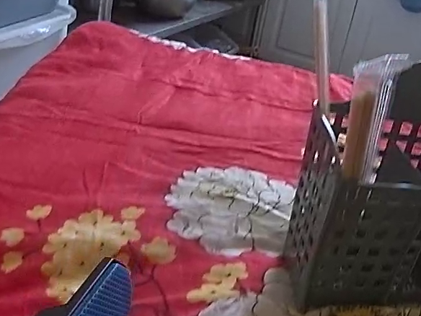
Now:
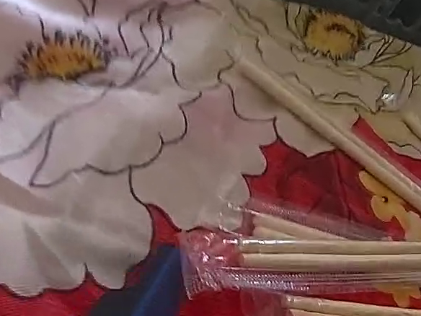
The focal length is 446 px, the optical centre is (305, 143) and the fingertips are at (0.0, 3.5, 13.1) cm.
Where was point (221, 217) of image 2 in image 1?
out of view
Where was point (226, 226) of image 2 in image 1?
out of view
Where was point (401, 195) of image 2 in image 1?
out of view
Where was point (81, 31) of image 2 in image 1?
out of view
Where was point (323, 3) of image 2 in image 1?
[341, 300]
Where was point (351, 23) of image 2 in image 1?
[368, 312]
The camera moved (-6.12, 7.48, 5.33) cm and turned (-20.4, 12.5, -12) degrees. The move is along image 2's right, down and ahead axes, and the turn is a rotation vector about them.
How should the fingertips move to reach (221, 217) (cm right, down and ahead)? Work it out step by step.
Same point in image 1: out of view, so can't triangulate
Depth ≈ 13.7 cm
Right of the camera = (x − centre x) × depth ÷ focal length = (221 − 305) × 13.7 ÷ 446 = -2.6 cm
Down from the camera = (y − centre y) × depth ÷ focal length = (217 − 143) × 13.7 ÷ 446 = 2.3 cm
From the fingertips = (right, down, depth) − fingertips = (-2.6, 2.3, 13.7) − (0.0, 3.5, 13.1) = (-2.6, -1.2, 0.6) cm
Would closing now pinch that exact spot? maybe
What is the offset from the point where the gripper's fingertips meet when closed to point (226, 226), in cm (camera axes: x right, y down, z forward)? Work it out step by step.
Same point in image 1: out of view, so can't triangulate
Depth ≈ 13.6 cm
Right of the camera = (x − centre x) × depth ÷ focal length = (226 − 305) × 13.6 ÷ 446 = -2.4 cm
Down from the camera = (y − centre y) × depth ÷ focal length = (226 − 143) × 13.6 ÷ 446 = 2.5 cm
From the fingertips = (right, down, depth) − fingertips = (-2.4, 2.5, 13.6) − (0.0, 3.5, 13.1) = (-2.4, -1.0, 0.5) cm
Would closing now pinch that exact spot? maybe
